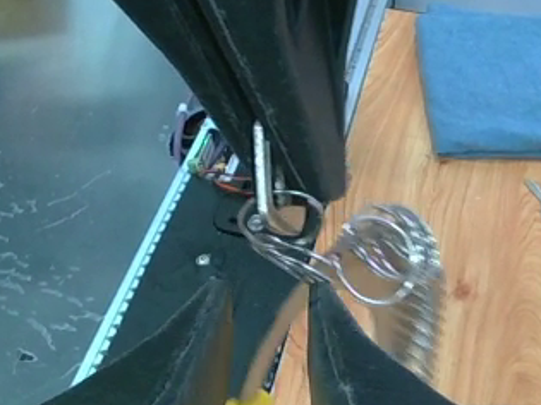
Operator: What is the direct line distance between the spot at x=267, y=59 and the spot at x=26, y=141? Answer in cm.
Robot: 54.2
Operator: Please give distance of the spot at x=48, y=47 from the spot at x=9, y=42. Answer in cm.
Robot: 4.5
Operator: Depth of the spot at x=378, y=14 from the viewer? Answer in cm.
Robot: 71.6
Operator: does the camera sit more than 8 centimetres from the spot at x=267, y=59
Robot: Yes.
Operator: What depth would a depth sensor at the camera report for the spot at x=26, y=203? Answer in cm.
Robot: 56.0
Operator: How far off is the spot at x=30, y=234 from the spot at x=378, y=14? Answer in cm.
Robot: 42.2
